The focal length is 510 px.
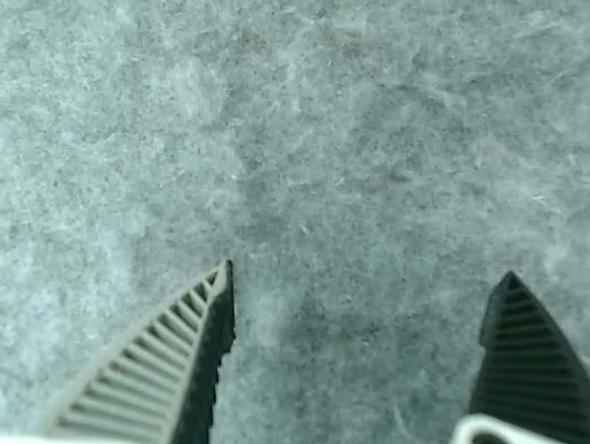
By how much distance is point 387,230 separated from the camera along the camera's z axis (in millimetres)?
158

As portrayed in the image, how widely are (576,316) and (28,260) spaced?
0.17m

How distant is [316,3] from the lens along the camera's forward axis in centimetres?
16.6

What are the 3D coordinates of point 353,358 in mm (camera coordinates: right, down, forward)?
(17, 41, 154)

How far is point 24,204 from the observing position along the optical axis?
0.16 m

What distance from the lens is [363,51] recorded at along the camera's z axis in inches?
6.43

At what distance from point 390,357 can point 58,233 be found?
110mm

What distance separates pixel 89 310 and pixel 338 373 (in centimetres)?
7.9

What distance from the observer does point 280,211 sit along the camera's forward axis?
15.8cm

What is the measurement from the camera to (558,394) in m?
0.08

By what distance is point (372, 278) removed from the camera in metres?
0.16

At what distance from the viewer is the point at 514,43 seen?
0.16m

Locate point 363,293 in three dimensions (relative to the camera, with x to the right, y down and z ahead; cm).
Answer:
(2.1, 2.2, 15.6)

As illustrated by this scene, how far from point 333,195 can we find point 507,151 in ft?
0.18

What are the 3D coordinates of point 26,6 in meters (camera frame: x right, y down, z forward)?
(-0.090, -0.072, 0.167)

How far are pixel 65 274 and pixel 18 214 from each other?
2.5 cm

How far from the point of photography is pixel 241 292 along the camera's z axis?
15.6cm

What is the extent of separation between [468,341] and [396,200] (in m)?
0.05
